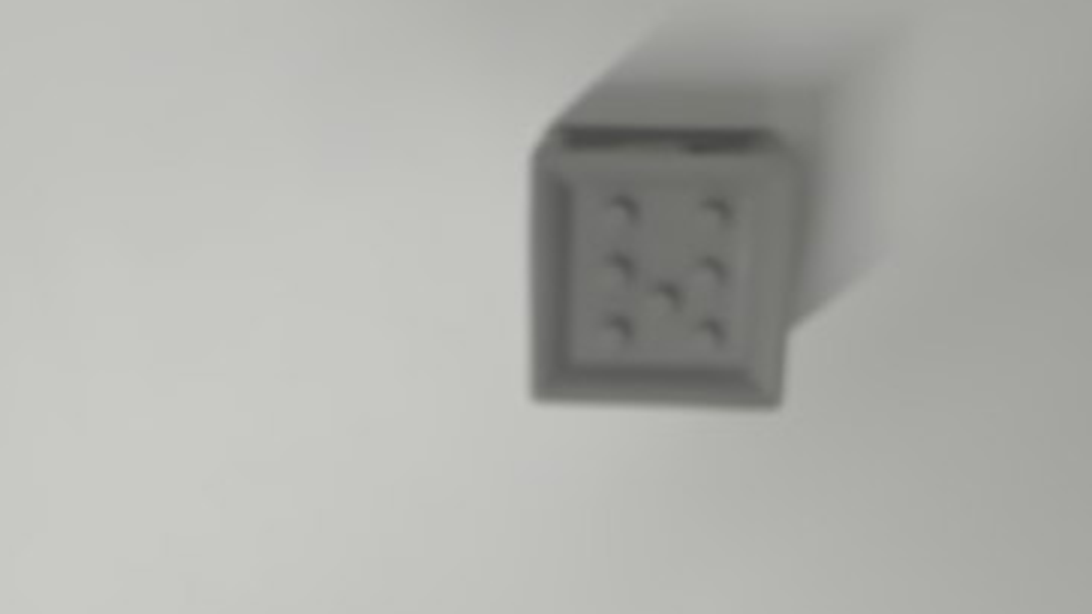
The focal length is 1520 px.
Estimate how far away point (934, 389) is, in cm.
37.6
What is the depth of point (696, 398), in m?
0.323
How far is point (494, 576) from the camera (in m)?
0.391
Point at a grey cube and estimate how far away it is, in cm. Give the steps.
Pixel: (660, 227)
Edge pixels: (535, 264), (796, 269)
Apparent size = sqrt((796 - 535)**2 + (269 - 264)**2) = 261 px
Real size ~ 5.5 cm
Depth = focal length * real size / apparent size = 1520 * 5.5 / 261 = 32.0 cm
